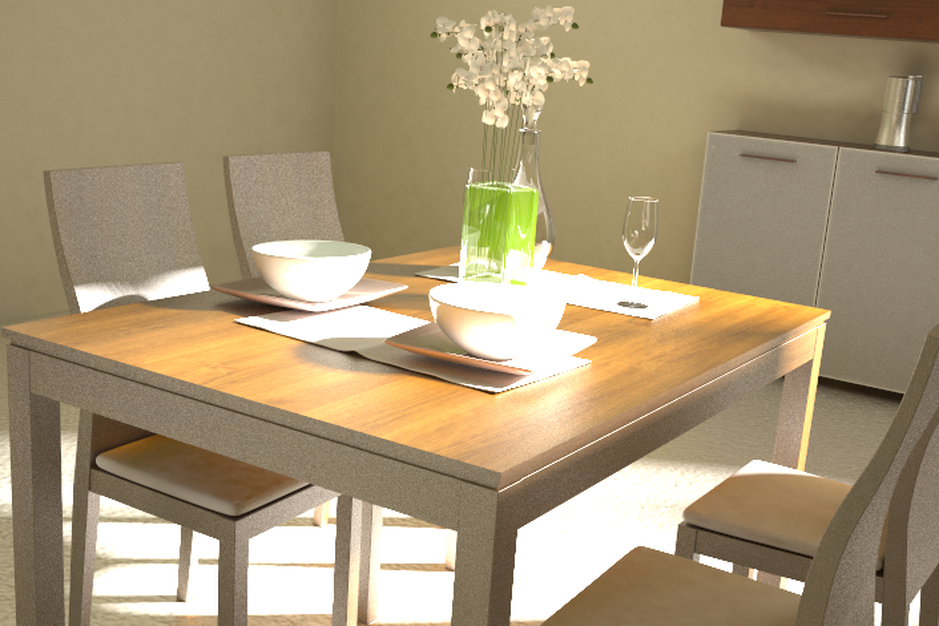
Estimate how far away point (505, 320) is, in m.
1.967
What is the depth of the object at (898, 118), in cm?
484.0
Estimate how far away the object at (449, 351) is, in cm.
202.8
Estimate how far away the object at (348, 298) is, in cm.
234.0
